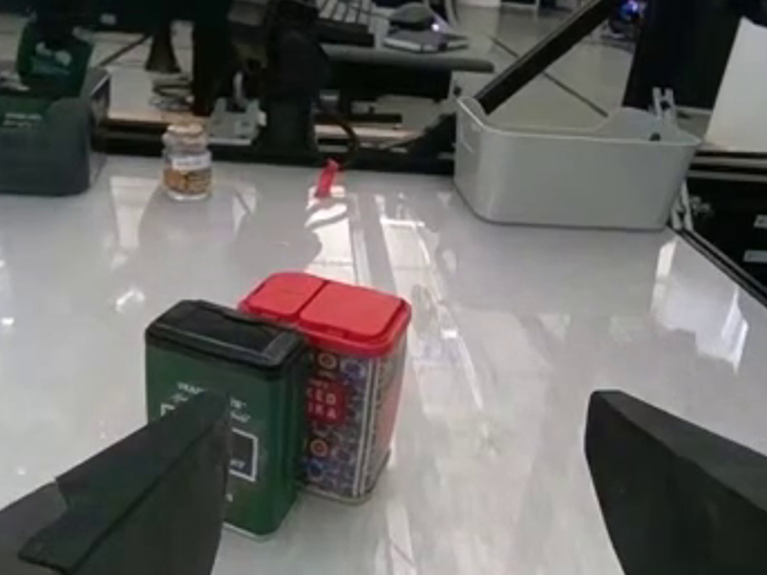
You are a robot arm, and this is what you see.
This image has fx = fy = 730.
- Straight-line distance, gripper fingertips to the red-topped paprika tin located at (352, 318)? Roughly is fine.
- Approximately 18 centimetres.
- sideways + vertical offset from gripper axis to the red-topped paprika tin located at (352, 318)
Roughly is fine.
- Left 1 centimetre / down 5 centimetres.
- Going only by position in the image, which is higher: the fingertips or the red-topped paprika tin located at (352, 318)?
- In the image, the red-topped paprika tin located at (352, 318) appears higher than the fingertips.
